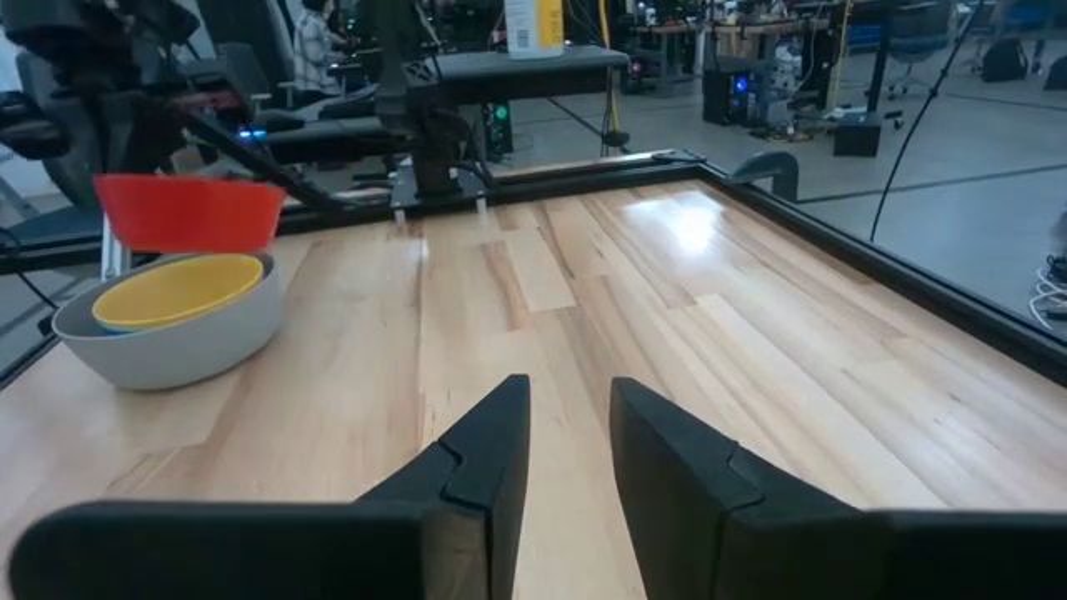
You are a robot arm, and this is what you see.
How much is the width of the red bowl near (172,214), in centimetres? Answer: 4.9 cm, roughly.
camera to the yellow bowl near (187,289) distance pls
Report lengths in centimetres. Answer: 45.6 cm or so.
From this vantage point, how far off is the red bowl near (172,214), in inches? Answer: Around 13.7 in.
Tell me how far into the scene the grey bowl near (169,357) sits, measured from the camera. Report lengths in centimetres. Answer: Approximately 38.1 cm.
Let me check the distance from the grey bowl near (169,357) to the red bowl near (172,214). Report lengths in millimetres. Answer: That's roughly 105 mm.
